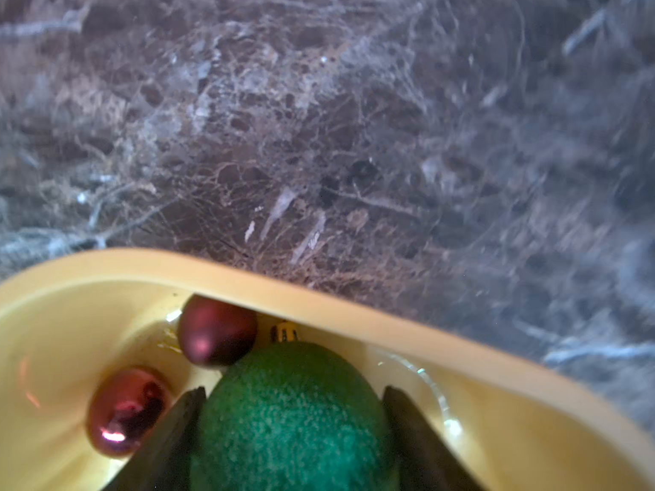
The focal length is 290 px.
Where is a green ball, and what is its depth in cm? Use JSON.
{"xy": [292, 429], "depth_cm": 6.2}
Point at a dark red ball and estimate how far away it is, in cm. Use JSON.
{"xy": [215, 325], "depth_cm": 9.6}
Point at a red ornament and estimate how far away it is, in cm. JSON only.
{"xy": [133, 397], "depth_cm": 9.9}
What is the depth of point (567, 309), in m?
0.116
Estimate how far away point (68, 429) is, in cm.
9.7
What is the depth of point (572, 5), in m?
0.120
